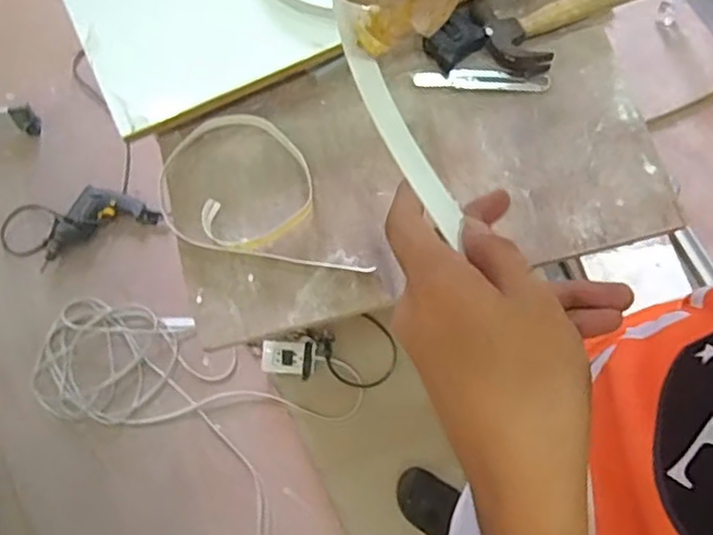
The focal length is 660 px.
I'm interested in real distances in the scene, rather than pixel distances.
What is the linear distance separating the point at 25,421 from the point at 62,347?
0.177 meters

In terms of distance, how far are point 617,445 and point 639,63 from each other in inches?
63.92

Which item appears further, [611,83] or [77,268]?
[77,268]

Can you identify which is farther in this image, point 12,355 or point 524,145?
point 12,355

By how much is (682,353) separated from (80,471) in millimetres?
1377

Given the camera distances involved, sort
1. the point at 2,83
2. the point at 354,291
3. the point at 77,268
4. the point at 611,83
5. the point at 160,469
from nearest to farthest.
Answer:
the point at 354,291 → the point at 611,83 → the point at 160,469 → the point at 77,268 → the point at 2,83

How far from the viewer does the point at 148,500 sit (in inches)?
55.89

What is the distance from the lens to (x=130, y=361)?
1.520 metres

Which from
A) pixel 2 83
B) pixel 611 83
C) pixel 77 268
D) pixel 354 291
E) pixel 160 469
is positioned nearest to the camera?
pixel 354 291

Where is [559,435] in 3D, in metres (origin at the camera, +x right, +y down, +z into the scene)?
(0.077, 0.064, 0.251)

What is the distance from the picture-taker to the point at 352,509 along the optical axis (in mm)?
1424

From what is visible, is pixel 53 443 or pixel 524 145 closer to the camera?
pixel 524 145

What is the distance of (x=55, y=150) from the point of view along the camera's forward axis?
181.9cm

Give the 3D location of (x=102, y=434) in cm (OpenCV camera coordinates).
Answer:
(-56.2, 36.9, 146.6)

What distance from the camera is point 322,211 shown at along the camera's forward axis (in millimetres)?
824

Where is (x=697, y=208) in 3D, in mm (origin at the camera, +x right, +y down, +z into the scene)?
(826, -144, 1606)

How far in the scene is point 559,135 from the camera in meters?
0.841

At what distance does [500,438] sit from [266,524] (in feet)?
4.178

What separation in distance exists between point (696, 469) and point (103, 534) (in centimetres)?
137.1

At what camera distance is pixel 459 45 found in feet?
2.793

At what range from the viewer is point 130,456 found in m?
1.448

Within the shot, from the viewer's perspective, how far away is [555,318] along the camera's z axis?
26.9cm

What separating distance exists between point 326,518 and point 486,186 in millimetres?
907
